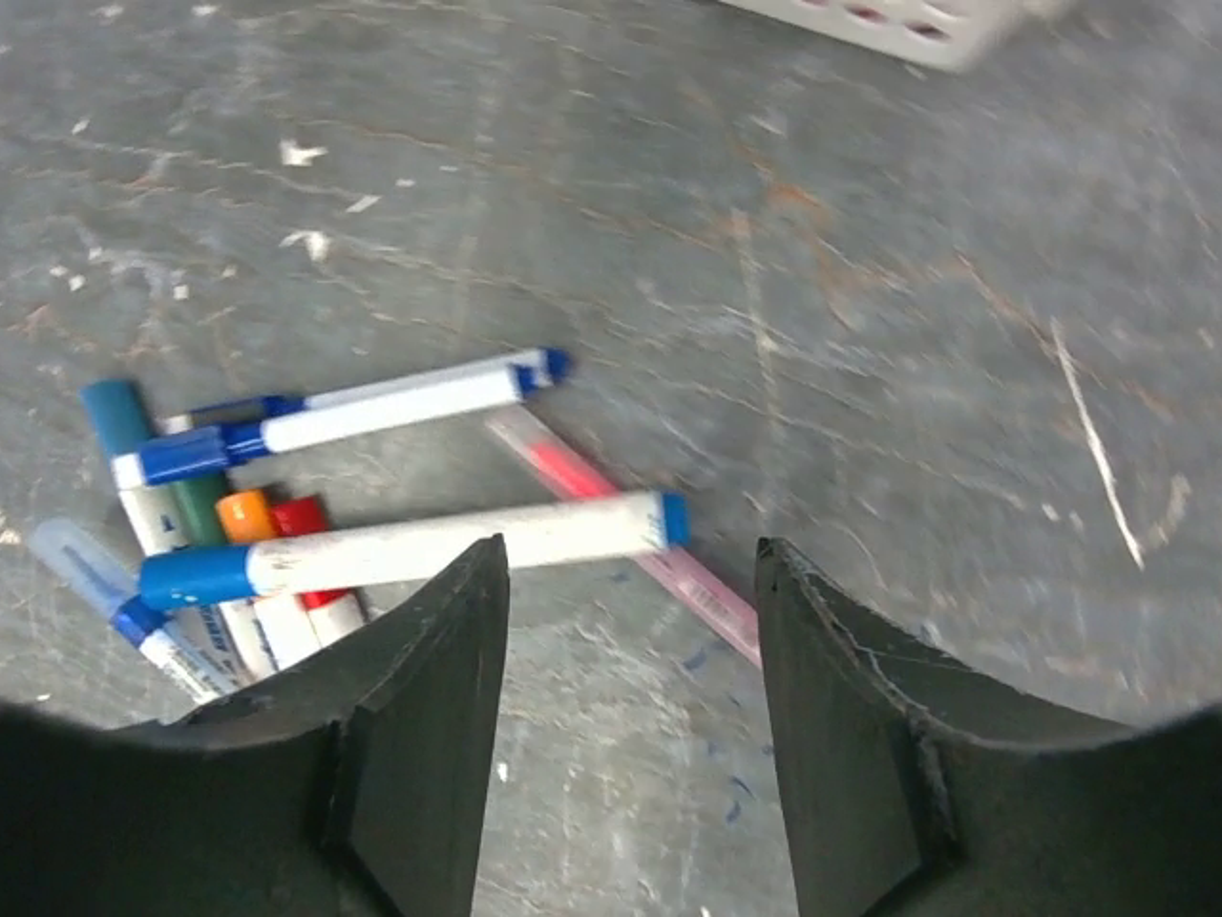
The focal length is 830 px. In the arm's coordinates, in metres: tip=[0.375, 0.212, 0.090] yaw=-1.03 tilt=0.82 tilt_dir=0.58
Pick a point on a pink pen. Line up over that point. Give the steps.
Pink pen: at (569, 476)
Spot straight below the gripper: (645, 514)
Offset right in the image ≈ -0.021 m
Offset up in the image ≈ 0.008 m
Image right, in the arm's axes = (cos(yaw), sin(yaw)) = (cos(-1.03), sin(-1.03)) = (0.515, -0.857)
Image up, in the arm's axes = (-sin(yaw), cos(yaw)) = (0.857, 0.515)
Move = offset right * image right + offset up * image up = -0.021 * (0.515, -0.857) + 0.008 * (0.857, 0.515) = (-0.004, 0.022) m
Goal = tip + move = (0.375, 0.212) + (-0.004, 0.022) = (0.371, 0.234) m
Distance to move = sqrt((-0.004)^2 + 0.022^2) = 0.022 m
Lined up to begin with (within 0.02 m)? 0.022 >= 0.02, so no
